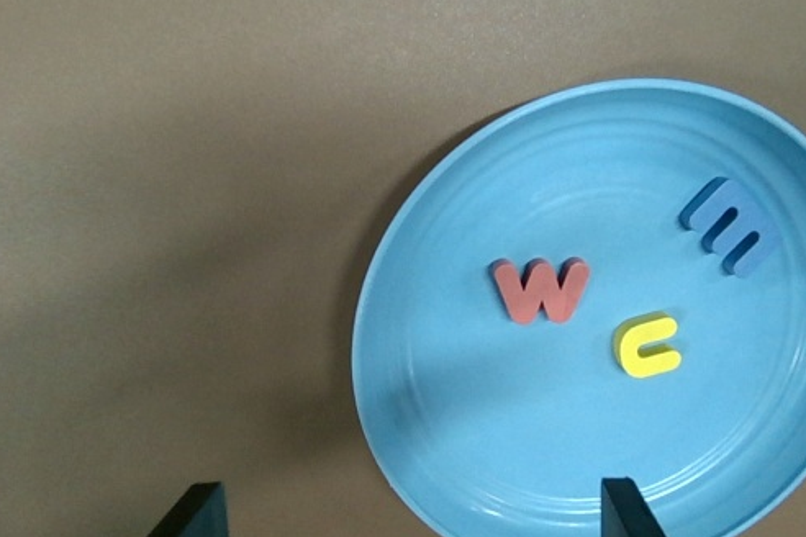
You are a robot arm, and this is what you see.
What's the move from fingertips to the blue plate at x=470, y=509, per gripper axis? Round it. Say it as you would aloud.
Right by two centimetres / down by five centimetres / forward by eight centimetres

